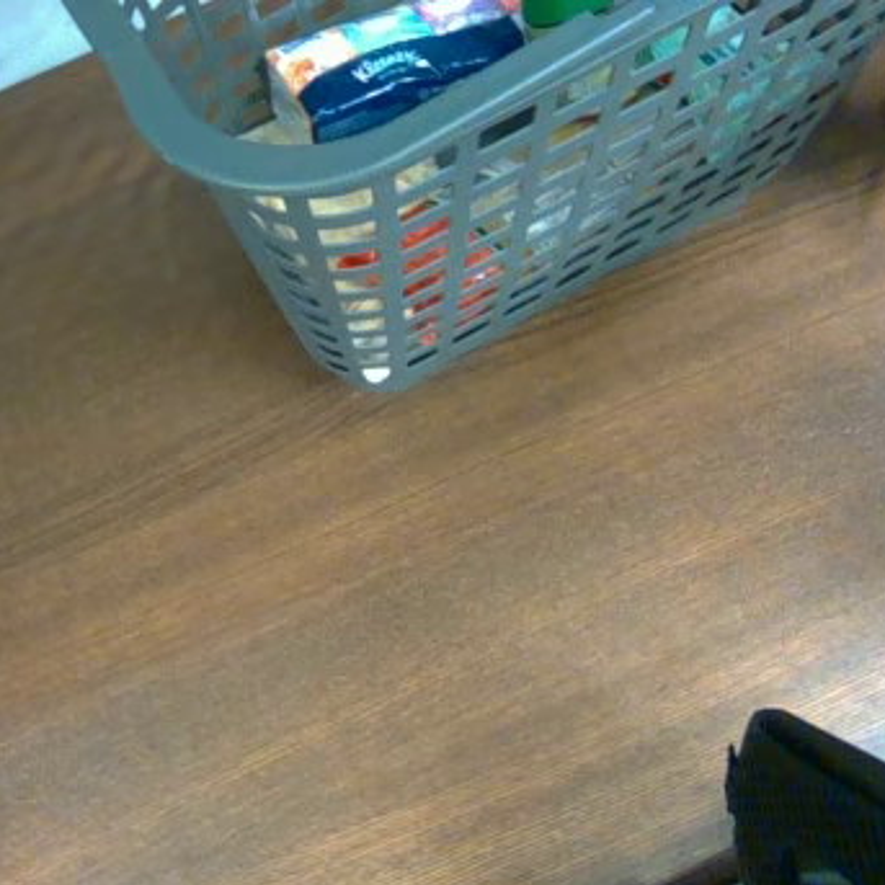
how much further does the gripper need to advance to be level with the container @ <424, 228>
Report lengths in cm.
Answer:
Approx. 29.9 cm
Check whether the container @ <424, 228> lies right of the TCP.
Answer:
Yes
